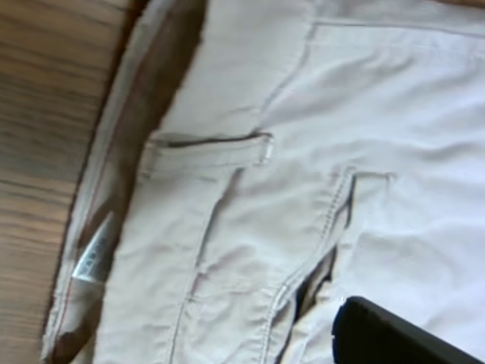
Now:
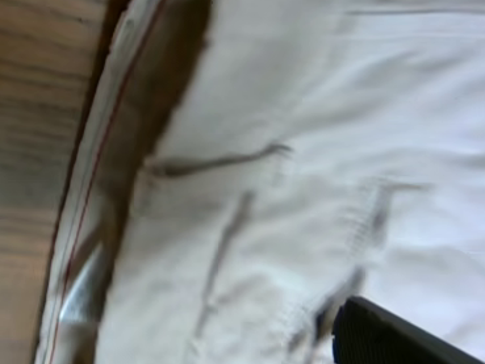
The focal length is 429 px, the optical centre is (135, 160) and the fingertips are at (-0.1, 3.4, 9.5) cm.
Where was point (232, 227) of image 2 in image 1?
[222, 201]
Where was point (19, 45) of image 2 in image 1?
[54, 42]
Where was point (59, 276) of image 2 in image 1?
[74, 243]
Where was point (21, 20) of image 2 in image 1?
[60, 22]
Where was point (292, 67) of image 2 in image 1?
[270, 65]
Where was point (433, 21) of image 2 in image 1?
[384, 34]
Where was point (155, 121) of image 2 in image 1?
[161, 107]
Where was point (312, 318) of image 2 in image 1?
[293, 295]
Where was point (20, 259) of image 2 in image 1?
[41, 226]
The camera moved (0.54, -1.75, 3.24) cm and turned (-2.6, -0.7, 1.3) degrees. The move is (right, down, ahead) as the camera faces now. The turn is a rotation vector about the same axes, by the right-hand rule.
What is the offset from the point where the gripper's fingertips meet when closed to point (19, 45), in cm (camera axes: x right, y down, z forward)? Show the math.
In image 1: (54, 42)
Lens distortion: small
Corrected for the turn = (54, 42) rotated by (2.6, 0.7, -1.3) degrees = (55, 23)
Disparity in x = 55 - 19 = 36 px
Pixels from centre = 55 - 135 = -80 px
Depth = (focal length * move right - pixels from centre * move ahead) / disparity = (429 * 0.54 - (-80) * 3.24) / 36 = (231.66 - (-259.2)) / 36 = 490.86 / 36 = 13.6 cm
Right of the camera = (x - centre x) * depth / focal length = (19 - 135) * 13.6 / 429 = -3.7 cm
Down from the camera = (y - centre y) * depth / focal length = (45 - 160) * 13.6 / 429 = -3.6 cm
From the fingertips = (right, down, depth) - fingertips = (-3.7, -3.6, 13.6) - (-0.1, 3.4, 9.5) = (-3.6, -7.0, 4.1) cm
Would the fingertips close on that exact spot? no
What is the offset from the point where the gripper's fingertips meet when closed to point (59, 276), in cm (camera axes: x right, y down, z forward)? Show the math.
In image 1: (74, 243)
Lens distortion: small
Corrected for the turn = (74, 243) rotated by (2.6, 0.7, -1.3) degrees = (81, 224)
Disparity in y = 224 - 276 = -52 px
Pixels from centre = 224 - 160 = 64 px
Depth = (focal length * move down - pixels from centre * move ahead) / disparity = (429 * (-1.75) - 64 * 3.24) / (-52) = (-750.75 - 207.36) / (-52) = -958.11 / (-52) = 18.4 cm
Right of the camera = (x - centre x) * depth / focal length = (59 - 135) * 18.4 / 429 = -3.3 cm
Down from the camera = (y - centre y) * depth / focal length = (276 - 160) * 18.4 / 429 = 5.0 cm
From the fingertips = (right, down, depth) - fingertips = (-3.3, 5.0, 18.4) - (-0.1, 3.4, 9.5) = (-3.2, 1.6, 8.9) cm
Would the fingertips close on that exact spot? no
